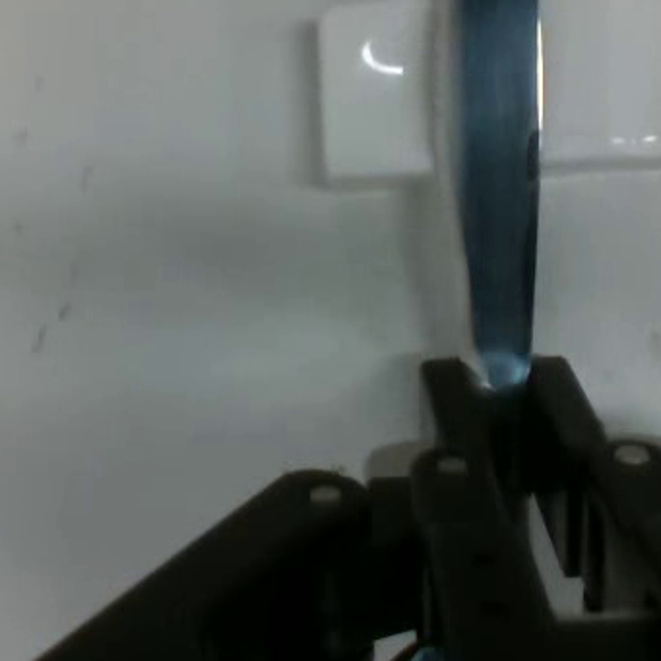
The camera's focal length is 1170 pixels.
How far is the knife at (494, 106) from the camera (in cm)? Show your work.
Actual span ≈ 1.3 cm
Edges: (456, 106), (539, 106)
Apparent span = 539 - 456 = 83 px
Depth = focal length * actual span / apparent span = 1170 * 1.3 / 83 = 18.3 cm
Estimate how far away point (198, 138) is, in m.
0.22
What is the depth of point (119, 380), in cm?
22.6
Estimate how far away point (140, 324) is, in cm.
22.5
